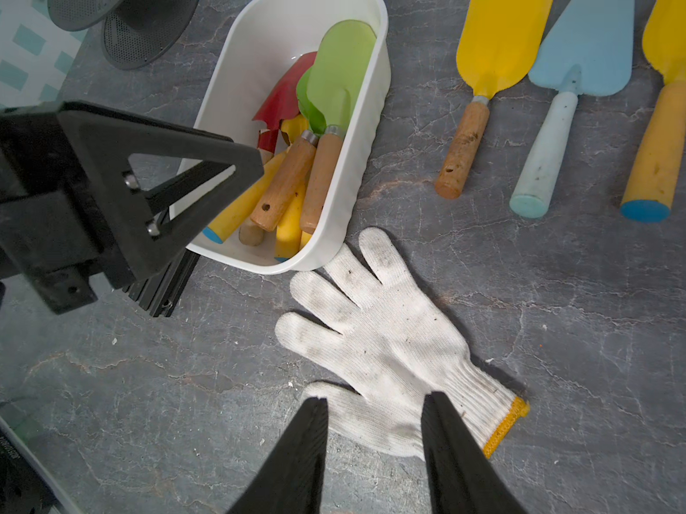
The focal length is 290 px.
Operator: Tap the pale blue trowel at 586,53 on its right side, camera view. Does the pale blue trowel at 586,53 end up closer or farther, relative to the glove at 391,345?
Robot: closer
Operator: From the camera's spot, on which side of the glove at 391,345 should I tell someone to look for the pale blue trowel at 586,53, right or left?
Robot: right
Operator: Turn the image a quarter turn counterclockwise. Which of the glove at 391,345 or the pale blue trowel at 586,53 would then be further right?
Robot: the glove
